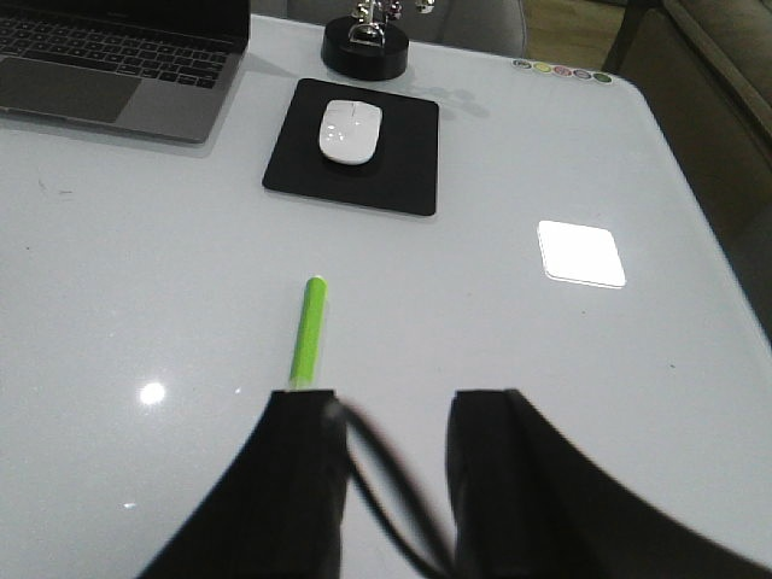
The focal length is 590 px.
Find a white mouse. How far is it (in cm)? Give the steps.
Location: (350, 129)
Opposite edges: (320, 124), (377, 138)
Span in the image = sqrt((377 - 320)^2 + (138 - 124)^2) = 59 px
Physical span ≈ 5.8 cm
Depth = focal length * physical span / span in the image = 590 * 5.8 / 59 = 58.0 cm
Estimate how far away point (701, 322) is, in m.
0.52
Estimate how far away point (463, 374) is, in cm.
43.9
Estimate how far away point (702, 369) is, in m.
0.48
